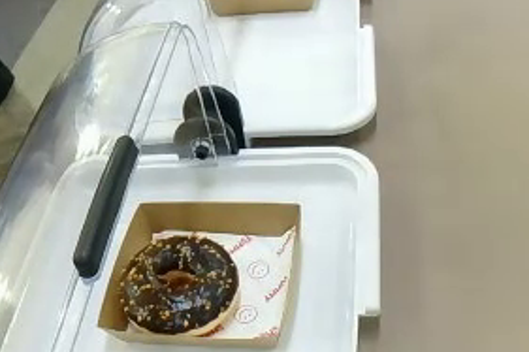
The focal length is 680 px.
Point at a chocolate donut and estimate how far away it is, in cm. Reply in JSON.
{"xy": [179, 281], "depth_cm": 52.9}
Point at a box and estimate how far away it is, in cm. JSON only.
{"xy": [251, 219], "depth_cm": 57.0}
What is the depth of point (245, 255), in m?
0.56
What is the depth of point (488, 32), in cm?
73.9
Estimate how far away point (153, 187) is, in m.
0.62
